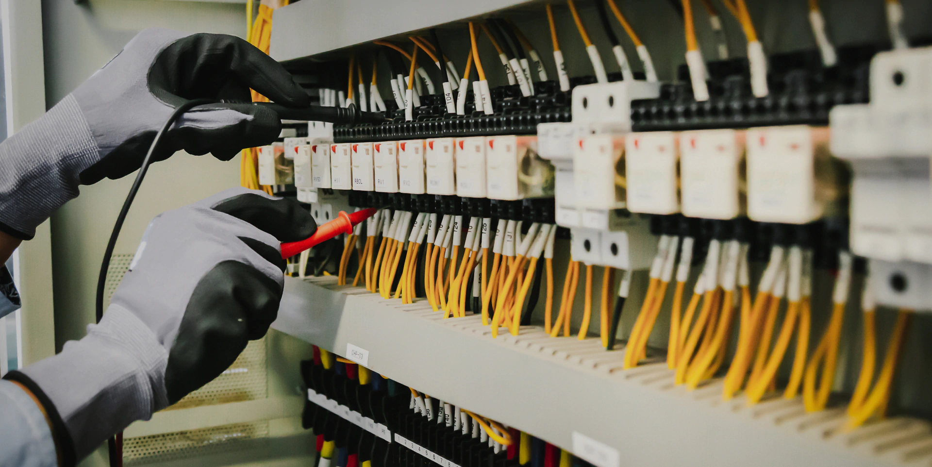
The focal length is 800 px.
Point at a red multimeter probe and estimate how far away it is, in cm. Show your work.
Pixel: (327, 231)
Endpoints: (281, 254), (374, 208)
Span in pixels = √((374 - 281)² + (254 - 208)²) = 104 px
Real span ≈ 5.5 cm
Depth = focal length · real span / span in pixels = 800 · 5.5 / 104 = 42.3 cm
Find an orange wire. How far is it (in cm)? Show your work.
Pixel: (475, 52)
Endpoints: (470, 22), (482, 80)
Span in pixels = √((482 - 470)² + (80 - 22)²) = 59 px
Real span ≈ 2.9 cm
Depth = focal length · real span / span in pixels = 800 · 2.9 / 59 = 39.3 cm
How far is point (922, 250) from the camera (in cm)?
23.0
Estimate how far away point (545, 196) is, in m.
0.348
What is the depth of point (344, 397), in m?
0.548
